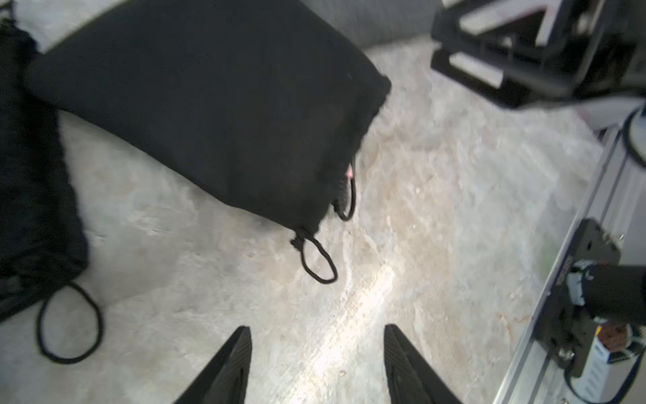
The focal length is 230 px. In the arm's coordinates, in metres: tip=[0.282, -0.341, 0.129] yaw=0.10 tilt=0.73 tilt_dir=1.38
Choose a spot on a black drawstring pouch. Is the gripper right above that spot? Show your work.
Black drawstring pouch: at (232, 86)
Spot straight below the gripper: (286, 295)
Error right in the image: about -0.054 m
Error up in the image: about 0.155 m
Image right, in the arm's axes = (cos(yaw), sin(yaw)) = (cos(0.10), sin(0.10)) = (0.995, 0.100)
Image up, in the arm's axes = (-sin(yaw), cos(yaw)) = (-0.100, 0.995)
Move = error right * image right + error up * image up = -0.054 * (0.995, 0.100) + 0.155 * (-0.100, 0.995) = (-0.069, 0.149) m
Goal = tip + move = (0.282, -0.341) + (-0.069, 0.149) = (0.213, -0.192) m
Distance to move = sqrt((-0.069)^2 + 0.149^2) = 0.164 m
Lined up (within 0.02 m)? 0.164 >= 0.02, so no
